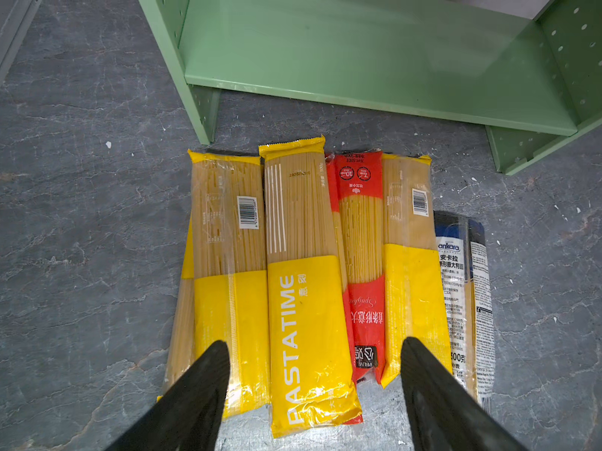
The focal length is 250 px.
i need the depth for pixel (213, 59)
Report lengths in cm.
26.2
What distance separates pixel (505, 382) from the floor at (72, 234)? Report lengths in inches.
22.6
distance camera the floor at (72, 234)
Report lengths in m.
0.321
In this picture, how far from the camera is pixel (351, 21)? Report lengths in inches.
12.0
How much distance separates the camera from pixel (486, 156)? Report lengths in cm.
43.2
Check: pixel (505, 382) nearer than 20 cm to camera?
no
